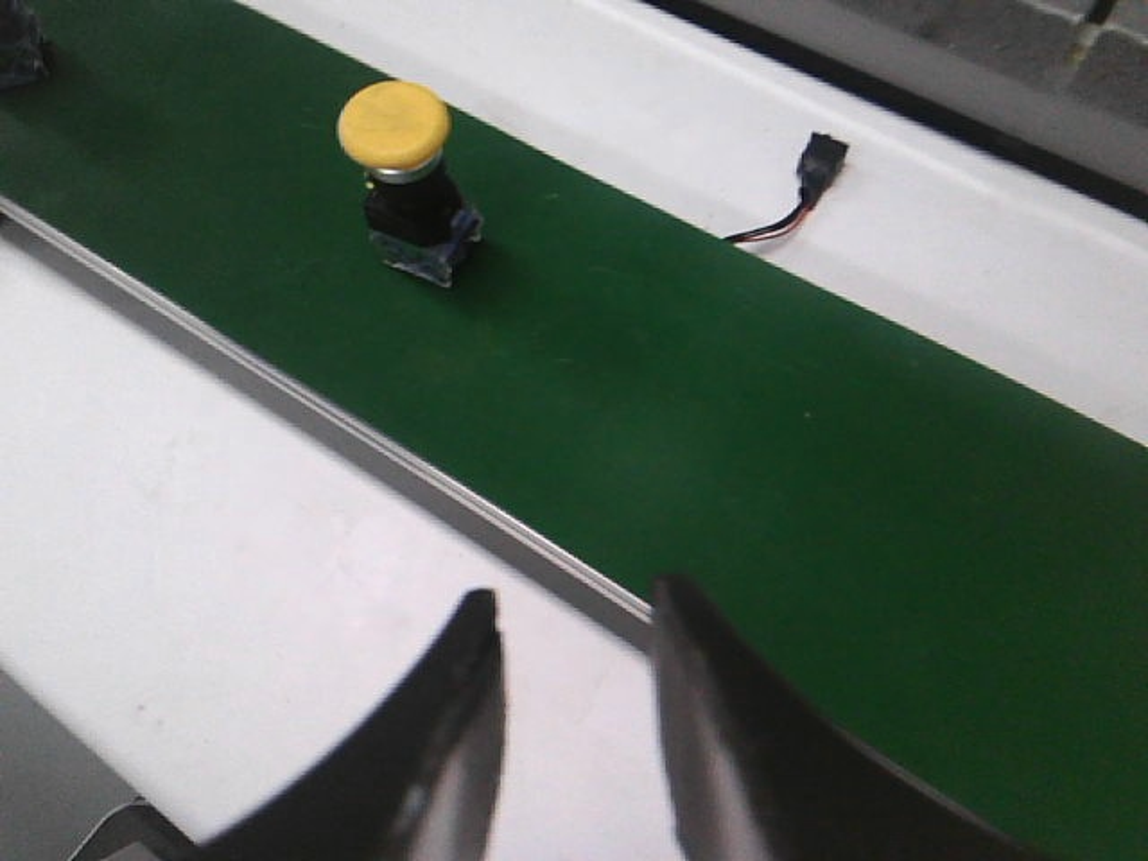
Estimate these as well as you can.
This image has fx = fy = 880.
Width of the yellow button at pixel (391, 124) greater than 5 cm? Nope
